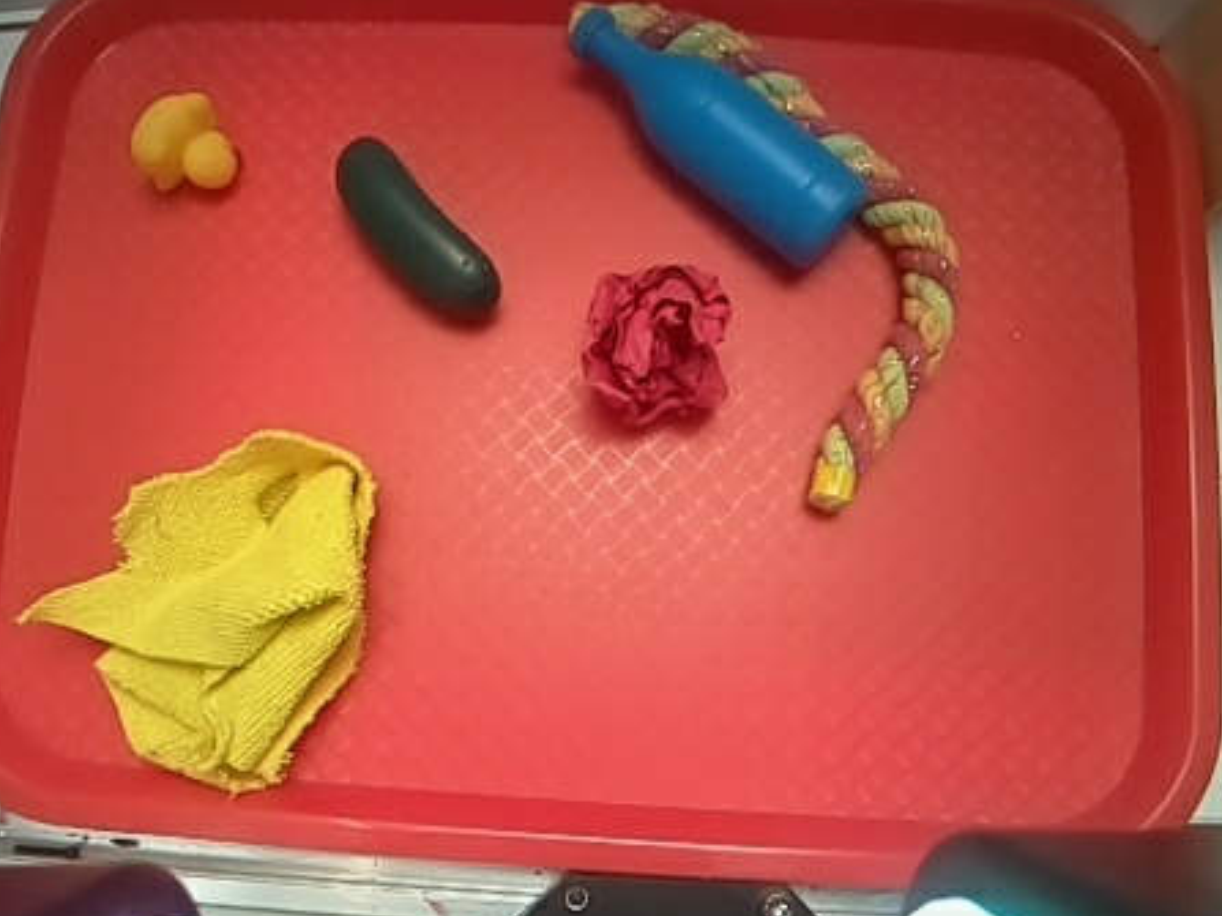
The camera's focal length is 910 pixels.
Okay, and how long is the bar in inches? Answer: roughly 2.9 inches
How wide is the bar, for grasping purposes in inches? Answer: roughly 1.0 inches
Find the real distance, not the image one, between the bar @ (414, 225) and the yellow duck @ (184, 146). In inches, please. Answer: roughly 3.4 inches
